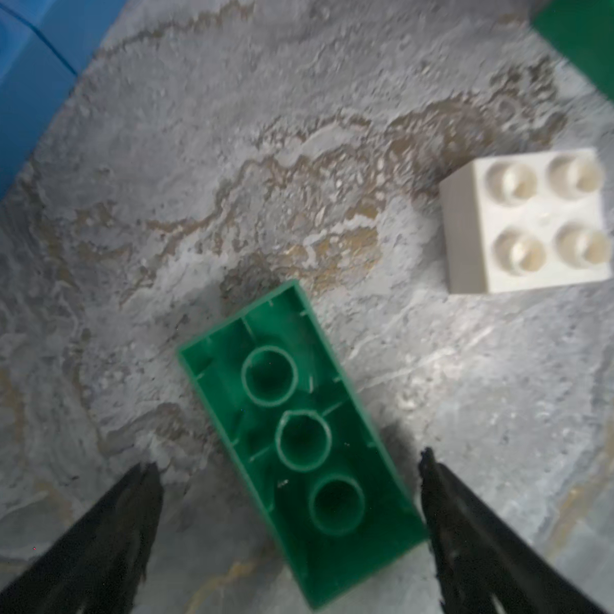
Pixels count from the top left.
What is the separation between the fingertips and the green studded plastic oblong brick at 309,455, in centimetres? Answer in JSON.
=> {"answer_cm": 1.5}
